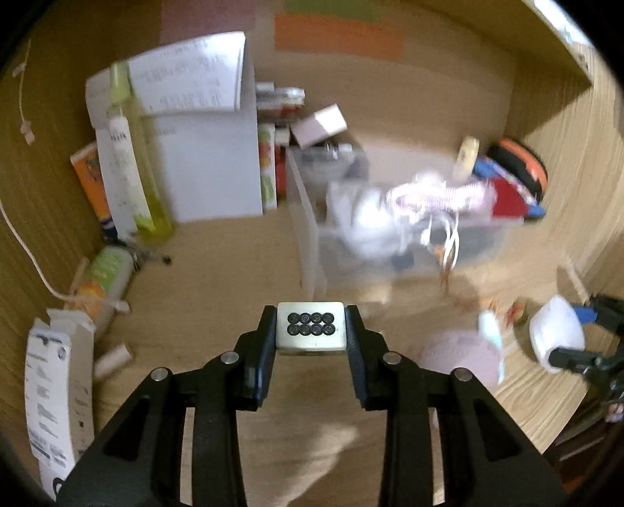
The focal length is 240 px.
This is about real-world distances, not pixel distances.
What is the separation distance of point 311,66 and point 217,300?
1.125ft

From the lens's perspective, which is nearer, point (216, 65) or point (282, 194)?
point (216, 65)

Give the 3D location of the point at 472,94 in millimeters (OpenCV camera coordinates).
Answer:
(325, -319, 322)

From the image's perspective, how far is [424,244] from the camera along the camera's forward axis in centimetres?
18.6

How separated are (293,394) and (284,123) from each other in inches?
10.67

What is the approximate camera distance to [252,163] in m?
0.25

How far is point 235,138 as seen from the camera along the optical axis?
226 mm

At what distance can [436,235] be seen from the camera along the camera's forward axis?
18.0 centimetres

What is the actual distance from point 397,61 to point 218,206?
0.36m

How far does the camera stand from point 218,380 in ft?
0.21

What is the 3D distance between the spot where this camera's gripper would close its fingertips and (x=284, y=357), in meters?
0.06

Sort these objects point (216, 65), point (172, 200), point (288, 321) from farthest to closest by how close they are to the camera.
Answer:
point (172, 200) → point (216, 65) → point (288, 321)

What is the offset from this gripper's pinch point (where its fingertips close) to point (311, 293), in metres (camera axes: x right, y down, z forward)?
(0.000, 0.000, 0.071)

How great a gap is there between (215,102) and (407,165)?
258 mm

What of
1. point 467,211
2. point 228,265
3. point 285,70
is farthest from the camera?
point 285,70

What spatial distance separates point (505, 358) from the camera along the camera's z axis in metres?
0.15

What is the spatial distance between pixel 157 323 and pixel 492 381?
257mm

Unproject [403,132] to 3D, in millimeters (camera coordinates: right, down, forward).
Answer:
(167, -220, 377)

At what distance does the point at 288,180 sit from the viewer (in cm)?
26.8

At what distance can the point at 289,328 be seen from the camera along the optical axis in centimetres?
10.8

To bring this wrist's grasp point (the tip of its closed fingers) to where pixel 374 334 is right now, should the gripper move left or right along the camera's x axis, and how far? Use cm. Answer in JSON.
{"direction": "right", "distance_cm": 2.6}

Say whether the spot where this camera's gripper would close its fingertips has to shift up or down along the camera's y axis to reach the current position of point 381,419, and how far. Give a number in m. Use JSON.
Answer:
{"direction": "down", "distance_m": 0.080}

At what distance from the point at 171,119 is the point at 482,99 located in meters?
0.55

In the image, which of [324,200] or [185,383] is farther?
[324,200]

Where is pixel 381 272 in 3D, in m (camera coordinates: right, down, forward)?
(0.062, 0.018, 0.205)

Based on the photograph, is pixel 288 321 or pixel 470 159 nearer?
pixel 288 321

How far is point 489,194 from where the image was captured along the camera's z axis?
174 mm
